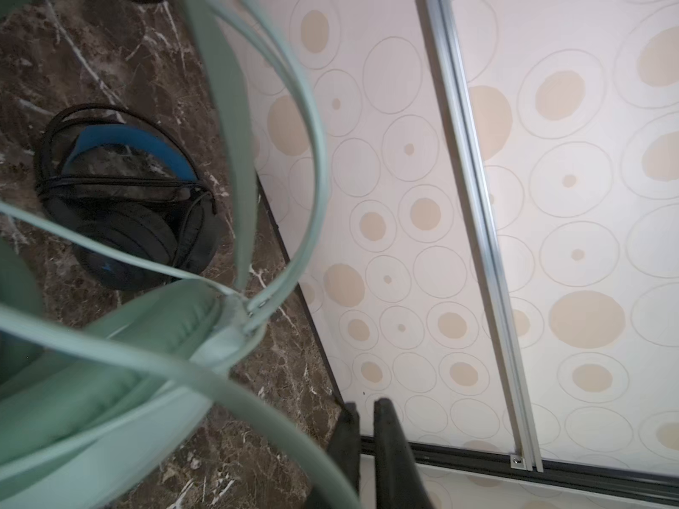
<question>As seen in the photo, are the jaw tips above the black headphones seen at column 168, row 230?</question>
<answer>No.</answer>
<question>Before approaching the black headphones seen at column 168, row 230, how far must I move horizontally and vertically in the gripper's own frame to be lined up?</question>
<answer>You'd move 0.231 m to the left and 0.043 m down.</answer>
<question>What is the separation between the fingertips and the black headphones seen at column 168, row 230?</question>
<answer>It's 0.343 m.</answer>
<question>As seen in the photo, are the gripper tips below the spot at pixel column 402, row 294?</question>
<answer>Yes.</answer>
